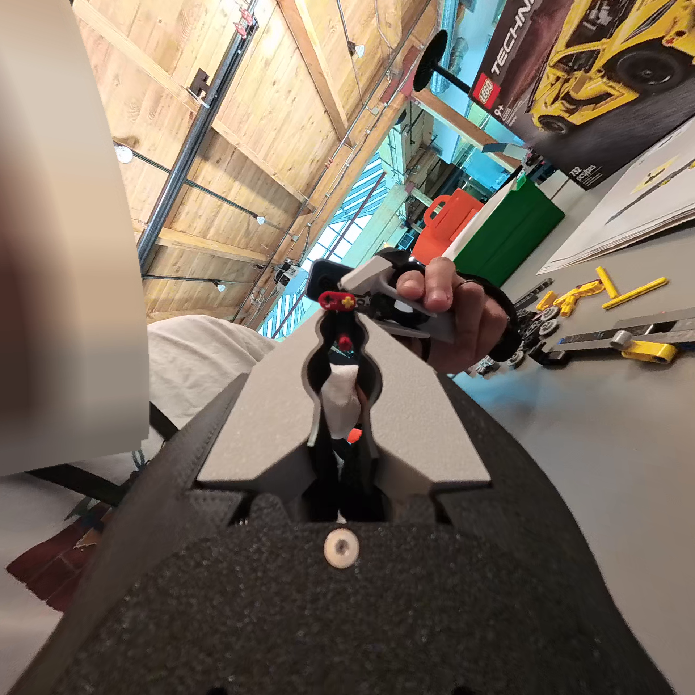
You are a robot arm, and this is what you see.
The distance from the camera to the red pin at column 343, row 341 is 13.2 centimetres.
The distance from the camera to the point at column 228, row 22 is 243.8 centimetres.
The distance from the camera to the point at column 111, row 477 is 25.2 centimetres.
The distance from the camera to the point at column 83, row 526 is 22.6 centimetres.
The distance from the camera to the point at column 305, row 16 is 267.8 centimetres.
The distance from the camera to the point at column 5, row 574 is 19.0 centimetres.
